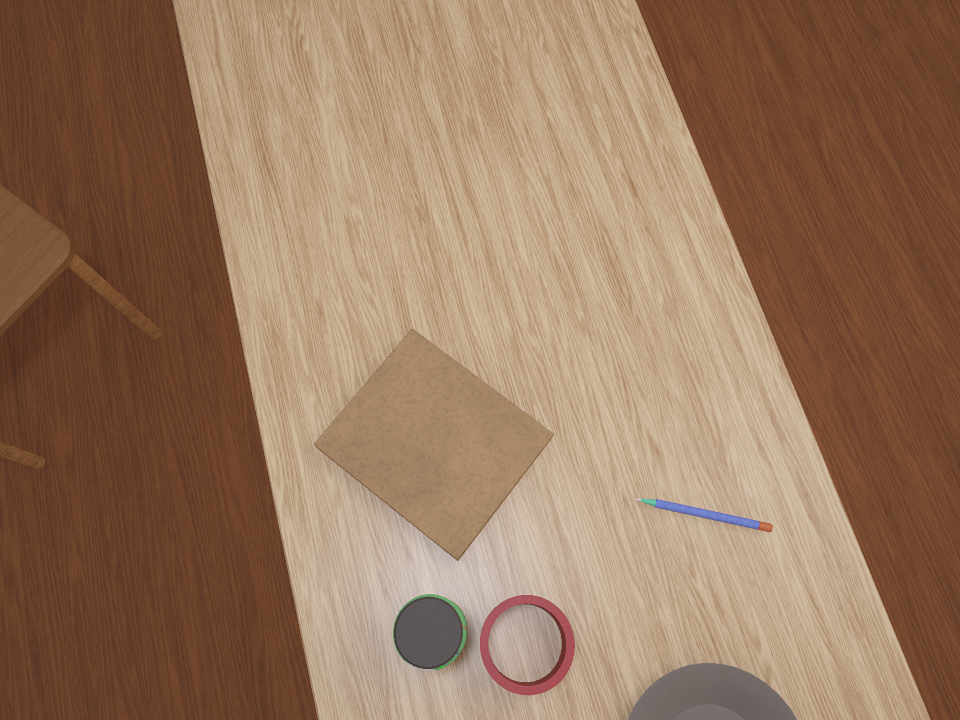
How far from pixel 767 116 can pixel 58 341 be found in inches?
72.04

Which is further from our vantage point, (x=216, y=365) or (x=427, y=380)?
(x=216, y=365)

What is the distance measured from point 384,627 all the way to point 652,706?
0.280 m

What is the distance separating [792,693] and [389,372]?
0.533 meters

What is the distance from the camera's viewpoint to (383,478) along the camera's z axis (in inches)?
34.24

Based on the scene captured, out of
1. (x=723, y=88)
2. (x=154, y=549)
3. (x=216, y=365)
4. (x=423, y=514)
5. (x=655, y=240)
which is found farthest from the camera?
(x=723, y=88)

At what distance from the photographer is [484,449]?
87.9 centimetres

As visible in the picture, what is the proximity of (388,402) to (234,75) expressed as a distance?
48.9cm

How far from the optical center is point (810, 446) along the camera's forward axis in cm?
90.2

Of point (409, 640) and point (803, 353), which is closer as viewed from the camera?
point (409, 640)

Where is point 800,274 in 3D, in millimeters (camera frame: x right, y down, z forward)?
(770, -205, 1962)

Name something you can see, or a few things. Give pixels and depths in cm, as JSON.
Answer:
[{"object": "box", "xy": [434, 443], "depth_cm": 88.1}, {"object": "jar", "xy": [430, 632], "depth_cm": 71.6}]

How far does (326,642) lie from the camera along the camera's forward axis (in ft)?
2.759

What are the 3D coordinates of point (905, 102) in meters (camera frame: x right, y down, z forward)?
(1.098, -0.664, 2.106)

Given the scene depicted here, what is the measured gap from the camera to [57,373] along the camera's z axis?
1.890 meters

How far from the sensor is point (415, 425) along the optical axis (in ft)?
2.910

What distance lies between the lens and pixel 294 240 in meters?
0.978

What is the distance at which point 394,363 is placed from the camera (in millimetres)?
908
